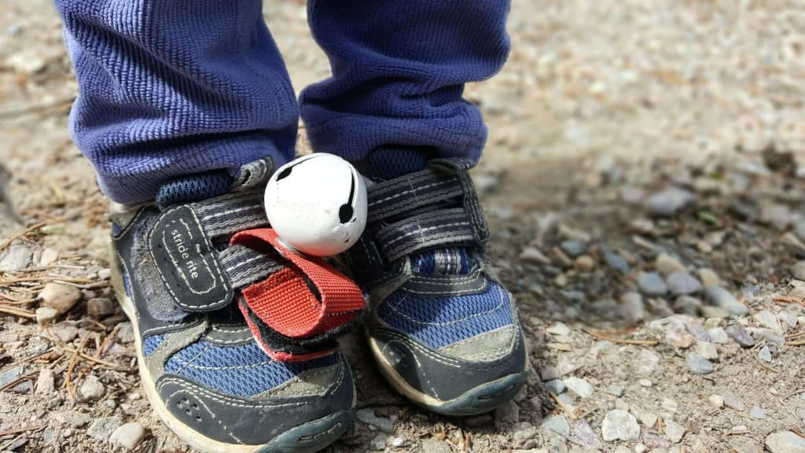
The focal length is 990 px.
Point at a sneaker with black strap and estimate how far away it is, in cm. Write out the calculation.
Position in the image: (435, 286)
Endpoints: (397, 151), (469, 414)
Apparent size = sqrt((469 - 397)**2 + (414 - 151)**2) = 273 px
Actual size ~ 11.3 cm
Distance = focal length * actual size / apparent size = 990 * 11.3 / 273 = 41.0 cm
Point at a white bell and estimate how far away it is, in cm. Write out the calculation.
Position in the image: (317, 204)
Endpoints: (278, 168), (357, 241)
Apparent size = sqrt((357 - 278)**2 + (241 - 168)**2) = 108 px
Actual size ~ 4.1 cm
Distance = focal length * actual size / apparent size = 990 * 4.1 / 108 = 37.6 cm
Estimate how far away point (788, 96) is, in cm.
80.1
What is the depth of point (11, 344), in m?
0.411
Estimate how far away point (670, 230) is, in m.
0.595
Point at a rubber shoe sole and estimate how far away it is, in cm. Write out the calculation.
Position in the image: (461, 402)
Endpoints: (380, 371), (510, 399)
Apparent size = sqrt((510 - 380)**2 + (399 - 371)**2) = 133 px
Actual size ~ 5.2 cm
Distance = focal length * actual size / apparent size = 990 * 5.2 / 133 = 38.7 cm
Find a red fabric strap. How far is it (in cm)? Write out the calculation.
Position in the image: (296, 292)
Endpoints: (230, 243), (349, 320)
Apparent size = sqrt((349 - 230)**2 + (320 - 243)**2) = 142 px
Actual size ~ 5.4 cm
Distance = focal length * actual size / apparent size = 990 * 5.4 / 142 = 37.6 cm
